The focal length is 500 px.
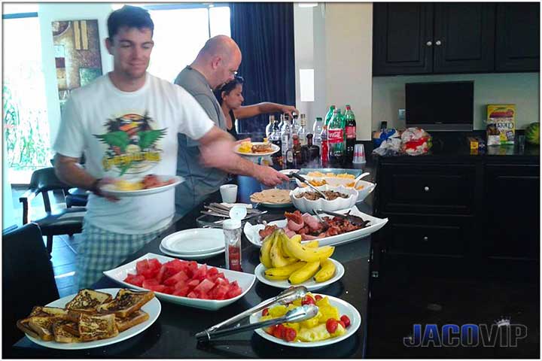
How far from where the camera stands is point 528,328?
2.20m

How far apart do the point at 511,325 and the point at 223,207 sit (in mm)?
1439

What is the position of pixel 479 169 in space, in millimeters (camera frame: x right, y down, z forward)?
(1106, -58, 2662)

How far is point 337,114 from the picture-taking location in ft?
9.50

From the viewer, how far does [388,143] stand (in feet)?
9.35

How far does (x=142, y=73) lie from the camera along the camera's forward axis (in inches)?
44.9

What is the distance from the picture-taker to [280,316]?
93 centimetres

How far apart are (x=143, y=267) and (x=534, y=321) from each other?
1896mm

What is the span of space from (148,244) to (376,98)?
2266 mm

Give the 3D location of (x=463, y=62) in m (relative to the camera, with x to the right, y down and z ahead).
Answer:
(1.12, -0.69, 2.94)

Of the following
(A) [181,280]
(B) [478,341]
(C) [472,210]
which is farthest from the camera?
(C) [472,210]

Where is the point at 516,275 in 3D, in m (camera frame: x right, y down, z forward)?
(1.35, 0.52, 2.77)

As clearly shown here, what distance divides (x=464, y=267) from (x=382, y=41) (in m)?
1.39

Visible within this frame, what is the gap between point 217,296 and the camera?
3.34 ft

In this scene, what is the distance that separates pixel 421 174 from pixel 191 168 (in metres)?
1.55

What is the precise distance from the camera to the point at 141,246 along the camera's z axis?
139 centimetres

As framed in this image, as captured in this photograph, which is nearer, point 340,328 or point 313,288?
point 340,328

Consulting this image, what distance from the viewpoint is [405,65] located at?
300 centimetres

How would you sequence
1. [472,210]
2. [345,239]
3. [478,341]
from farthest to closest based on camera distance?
[472,210]
[478,341]
[345,239]

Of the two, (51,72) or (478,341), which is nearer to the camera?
(51,72)

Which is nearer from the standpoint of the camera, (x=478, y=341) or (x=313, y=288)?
(x=313, y=288)

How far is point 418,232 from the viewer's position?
9.27ft

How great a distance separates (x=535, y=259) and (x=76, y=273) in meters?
2.40
